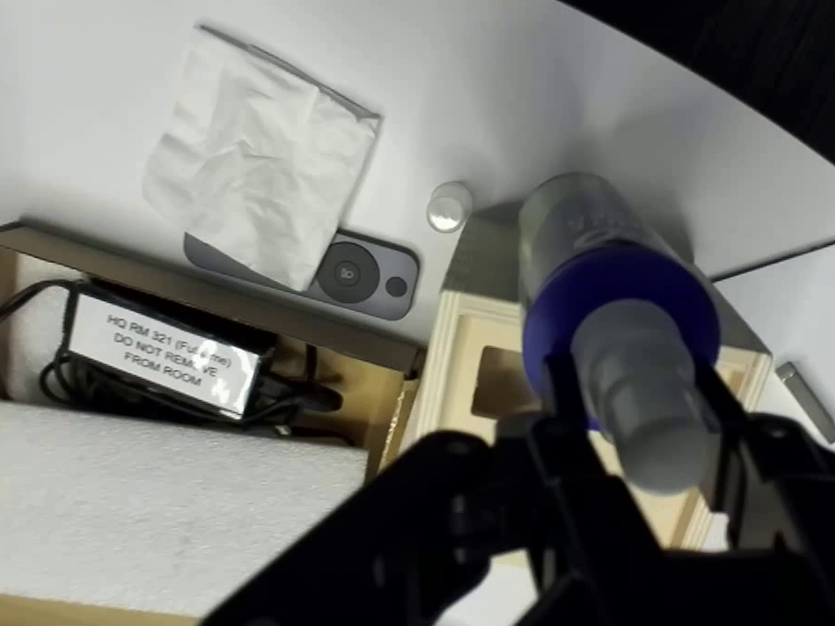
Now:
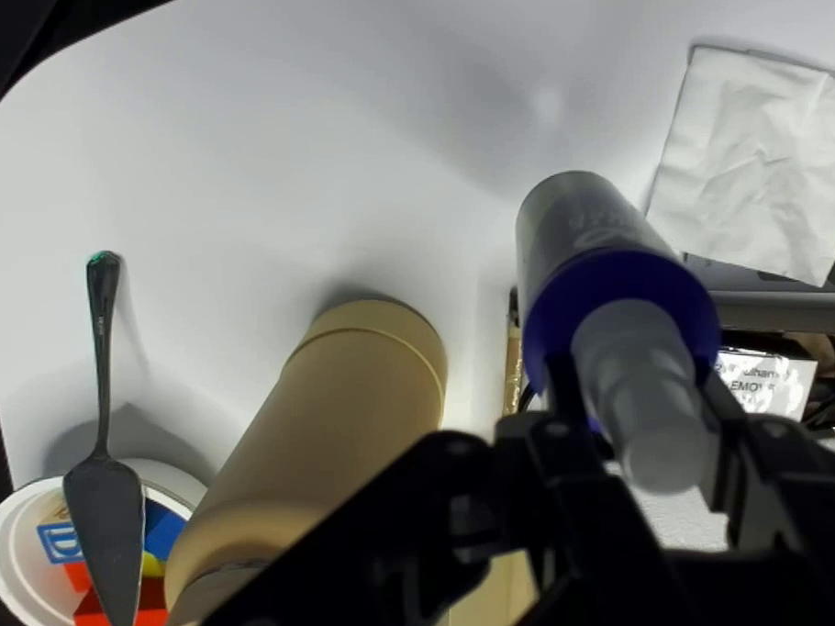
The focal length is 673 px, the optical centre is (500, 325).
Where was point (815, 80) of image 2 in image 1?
[304, 90]
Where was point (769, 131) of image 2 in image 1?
[256, 126]
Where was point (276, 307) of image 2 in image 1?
out of view
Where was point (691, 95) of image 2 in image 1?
[193, 73]
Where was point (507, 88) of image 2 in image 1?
[14, 14]
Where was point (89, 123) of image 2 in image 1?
out of view
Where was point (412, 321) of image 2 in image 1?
out of view
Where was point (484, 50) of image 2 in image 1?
out of view
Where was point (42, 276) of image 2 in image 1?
out of view
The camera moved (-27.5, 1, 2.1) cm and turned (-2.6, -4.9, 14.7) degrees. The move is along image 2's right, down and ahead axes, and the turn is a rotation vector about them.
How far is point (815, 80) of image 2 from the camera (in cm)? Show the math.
In image 1: (304, 90)
Lens distortion: small
Without the rotation = (304, 90) rotated by (2.6, 4.9, -14.7) degrees = (306, 112)
Parallax in x = 306 - 815 = -509 px
Pixels from centre = 306 - 500 = -194 px
Depth = (focal length * move right - pixels from centre * move ahead) / parallax = (673 * (-27.5) - (-194) * 2.1) / (-509) = (-18507.5 - (-407.4)) / (-509) = -18100.1 / (-509) = 35.6 cm
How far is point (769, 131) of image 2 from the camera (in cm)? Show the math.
In image 1: (256, 126)
Lens distortion: small
Without the rotation = (256, 126) rotated by (2.6, 4.9, -14.7) degrees = (271, 160)
Parallax in x = 271 - 769 = -498 px
Pixels from centre = 271 - 500 = -229 px
Depth = (focal length * move right - pixels from centre * move ahead) / parallax = (673 * (-27.5) - (-229) * 2.1) / (-498) = (-18507.5 - (-480.9)) / (-498) = -18026.6 / (-498) = 36.2 cm
